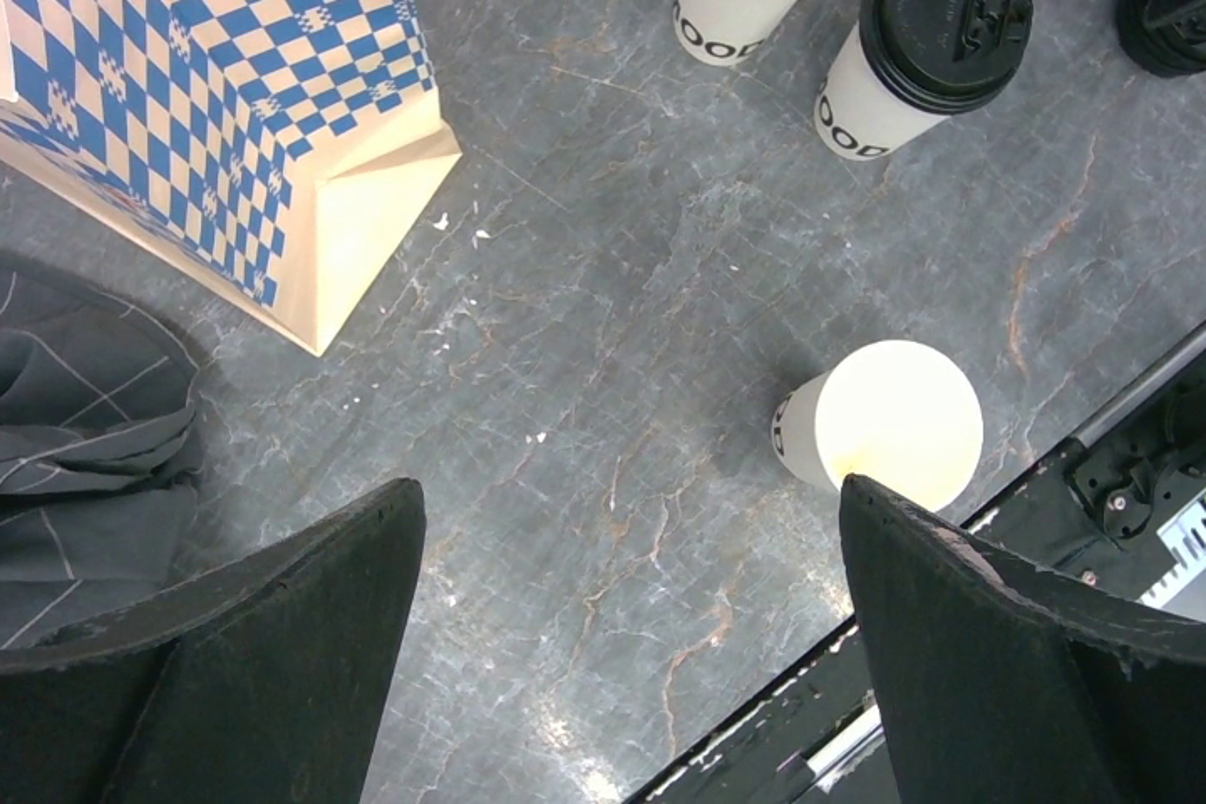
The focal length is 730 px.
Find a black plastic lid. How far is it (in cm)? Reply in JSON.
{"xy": [943, 46], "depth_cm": 36.3}
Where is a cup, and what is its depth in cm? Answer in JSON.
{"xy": [880, 419], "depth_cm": 36.8}
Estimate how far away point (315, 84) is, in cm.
29.8
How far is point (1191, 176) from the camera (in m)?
0.52
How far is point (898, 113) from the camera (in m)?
0.39
